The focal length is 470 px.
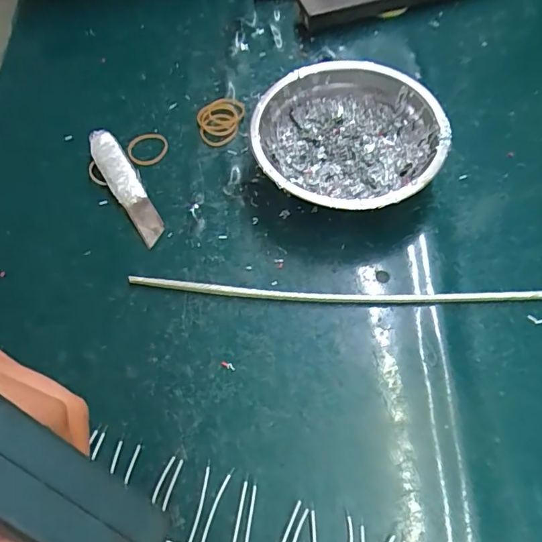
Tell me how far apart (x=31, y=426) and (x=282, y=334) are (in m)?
0.169

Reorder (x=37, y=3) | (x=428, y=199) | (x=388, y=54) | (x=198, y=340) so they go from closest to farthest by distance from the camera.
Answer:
(x=198, y=340) < (x=428, y=199) < (x=388, y=54) < (x=37, y=3)

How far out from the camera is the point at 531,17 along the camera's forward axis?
0.404 metres

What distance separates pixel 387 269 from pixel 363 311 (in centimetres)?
3.4

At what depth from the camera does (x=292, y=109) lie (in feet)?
1.142

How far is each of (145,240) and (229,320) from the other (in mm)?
85

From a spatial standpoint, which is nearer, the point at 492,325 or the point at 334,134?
the point at 492,325

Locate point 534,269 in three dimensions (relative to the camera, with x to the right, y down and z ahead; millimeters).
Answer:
(165, -1, 295)

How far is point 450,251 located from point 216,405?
6.97 inches

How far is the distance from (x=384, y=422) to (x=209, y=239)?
6.36 inches

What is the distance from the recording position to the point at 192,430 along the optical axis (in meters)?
0.267

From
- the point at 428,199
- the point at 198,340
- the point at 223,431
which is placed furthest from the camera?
the point at 428,199

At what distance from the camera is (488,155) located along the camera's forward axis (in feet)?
1.115

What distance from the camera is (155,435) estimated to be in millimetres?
262

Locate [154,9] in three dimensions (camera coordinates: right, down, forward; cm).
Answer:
(-11.0, -24.6, 44.5)

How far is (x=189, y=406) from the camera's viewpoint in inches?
10.78

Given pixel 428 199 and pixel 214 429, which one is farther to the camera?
pixel 428 199

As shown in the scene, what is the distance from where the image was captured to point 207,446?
26.1 centimetres

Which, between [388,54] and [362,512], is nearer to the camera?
[362,512]

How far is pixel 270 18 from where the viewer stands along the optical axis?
423 mm

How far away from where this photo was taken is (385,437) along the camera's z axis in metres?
0.257

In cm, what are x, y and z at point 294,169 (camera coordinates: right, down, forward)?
(1.7, -7.3, 34.0)

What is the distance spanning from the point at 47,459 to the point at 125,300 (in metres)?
0.170
